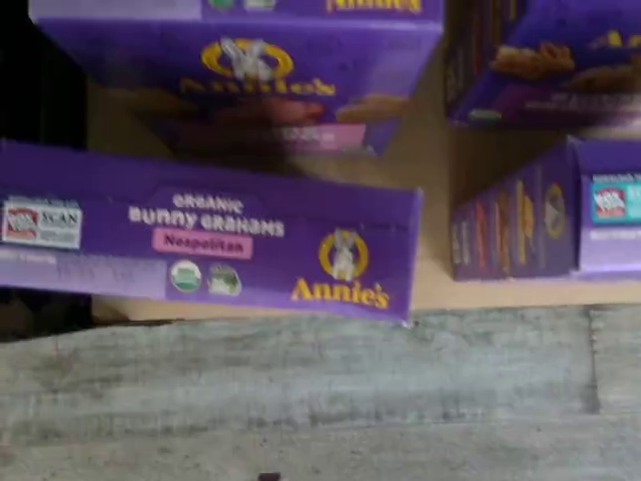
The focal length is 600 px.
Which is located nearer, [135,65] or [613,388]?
[135,65]

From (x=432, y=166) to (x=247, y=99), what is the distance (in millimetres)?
162

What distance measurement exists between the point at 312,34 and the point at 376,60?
3.2cm

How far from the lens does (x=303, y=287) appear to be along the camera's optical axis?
194 millimetres

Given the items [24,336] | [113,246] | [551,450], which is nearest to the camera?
[113,246]

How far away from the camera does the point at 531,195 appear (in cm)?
24.1

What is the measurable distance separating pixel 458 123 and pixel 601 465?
10.90 inches

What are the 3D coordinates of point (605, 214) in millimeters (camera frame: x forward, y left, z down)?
(196, -89, -12)

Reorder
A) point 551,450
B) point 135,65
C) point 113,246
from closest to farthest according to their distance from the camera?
point 113,246
point 135,65
point 551,450

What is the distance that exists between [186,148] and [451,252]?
181 millimetres

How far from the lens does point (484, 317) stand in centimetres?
46.4

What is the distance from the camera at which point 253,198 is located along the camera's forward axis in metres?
0.195

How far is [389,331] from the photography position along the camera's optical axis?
463mm

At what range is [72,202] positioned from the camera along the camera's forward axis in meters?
0.194

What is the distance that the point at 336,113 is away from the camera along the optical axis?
29.6 cm

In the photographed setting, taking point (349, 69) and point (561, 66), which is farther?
point (561, 66)

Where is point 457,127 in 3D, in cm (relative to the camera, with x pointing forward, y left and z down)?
(40.0, -8.5, -8.2)

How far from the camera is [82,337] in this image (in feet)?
1.528

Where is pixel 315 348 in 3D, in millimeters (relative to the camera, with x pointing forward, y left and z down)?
(463, 10, 74)

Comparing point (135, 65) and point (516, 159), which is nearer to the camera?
point (135, 65)

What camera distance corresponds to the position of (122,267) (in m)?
0.194

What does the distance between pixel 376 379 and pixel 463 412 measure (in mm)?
70

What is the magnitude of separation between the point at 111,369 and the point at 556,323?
34.1 cm
